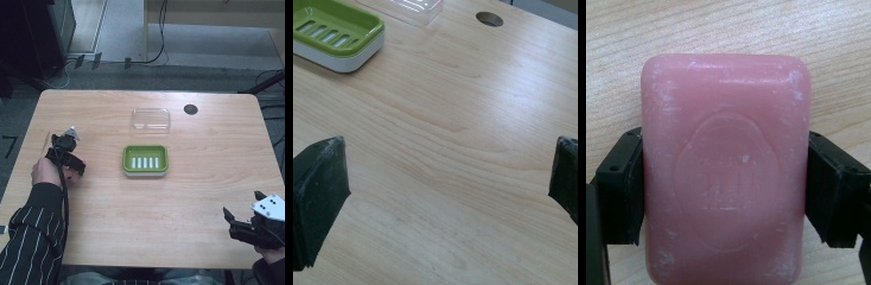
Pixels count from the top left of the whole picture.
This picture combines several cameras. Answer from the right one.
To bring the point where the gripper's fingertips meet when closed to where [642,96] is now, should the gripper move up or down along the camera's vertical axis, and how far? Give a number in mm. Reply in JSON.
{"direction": "up", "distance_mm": 20}

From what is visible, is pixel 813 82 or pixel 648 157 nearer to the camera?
pixel 648 157

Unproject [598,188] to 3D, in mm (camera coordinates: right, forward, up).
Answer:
(-35, 65, -12)

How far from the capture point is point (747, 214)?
0.073 m

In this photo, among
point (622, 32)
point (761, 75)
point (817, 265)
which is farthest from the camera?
point (817, 265)

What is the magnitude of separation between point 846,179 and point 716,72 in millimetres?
44

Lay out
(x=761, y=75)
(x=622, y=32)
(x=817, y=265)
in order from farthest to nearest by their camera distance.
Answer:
(x=817, y=265) → (x=622, y=32) → (x=761, y=75)

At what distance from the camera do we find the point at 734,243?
74 millimetres

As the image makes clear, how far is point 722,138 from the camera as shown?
2.74 inches

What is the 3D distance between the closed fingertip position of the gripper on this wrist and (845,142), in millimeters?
54

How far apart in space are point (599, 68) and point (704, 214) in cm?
7.1

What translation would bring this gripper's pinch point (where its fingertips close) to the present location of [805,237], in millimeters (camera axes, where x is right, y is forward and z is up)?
(38, 3, -33)

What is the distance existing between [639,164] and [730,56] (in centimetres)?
4.0

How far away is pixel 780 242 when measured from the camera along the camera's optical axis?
0.077m

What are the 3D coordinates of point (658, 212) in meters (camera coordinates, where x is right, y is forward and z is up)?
(-0.020, 0.071, -0.020)

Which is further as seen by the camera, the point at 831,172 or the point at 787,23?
the point at 787,23

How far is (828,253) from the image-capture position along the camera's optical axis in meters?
0.119

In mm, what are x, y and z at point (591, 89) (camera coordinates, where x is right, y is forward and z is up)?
(-55, 97, 21)

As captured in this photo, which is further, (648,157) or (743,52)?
(743,52)

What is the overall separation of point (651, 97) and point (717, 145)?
0.071ft

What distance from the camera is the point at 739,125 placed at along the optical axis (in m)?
0.070

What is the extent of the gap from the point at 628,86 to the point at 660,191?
5.1cm

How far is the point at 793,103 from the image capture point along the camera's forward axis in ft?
0.235

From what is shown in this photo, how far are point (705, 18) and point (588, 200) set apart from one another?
78mm

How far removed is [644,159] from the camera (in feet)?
0.241

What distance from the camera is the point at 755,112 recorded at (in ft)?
0.230

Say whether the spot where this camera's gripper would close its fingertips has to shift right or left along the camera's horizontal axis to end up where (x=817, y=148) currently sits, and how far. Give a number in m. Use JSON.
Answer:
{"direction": "right", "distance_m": 0.032}
